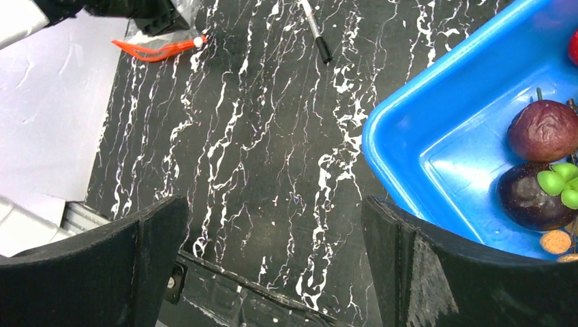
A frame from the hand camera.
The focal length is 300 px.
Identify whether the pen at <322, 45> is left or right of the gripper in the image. right
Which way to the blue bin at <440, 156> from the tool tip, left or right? right
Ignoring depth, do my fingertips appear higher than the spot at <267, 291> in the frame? yes
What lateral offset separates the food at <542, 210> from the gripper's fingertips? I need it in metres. 0.234 metres right
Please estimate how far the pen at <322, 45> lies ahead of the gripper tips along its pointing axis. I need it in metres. 0.339 metres
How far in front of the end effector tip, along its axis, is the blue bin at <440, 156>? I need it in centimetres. 15.0 centimetres
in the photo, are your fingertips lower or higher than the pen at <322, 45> lower
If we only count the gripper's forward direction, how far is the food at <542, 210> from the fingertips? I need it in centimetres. 4.9 centimetres
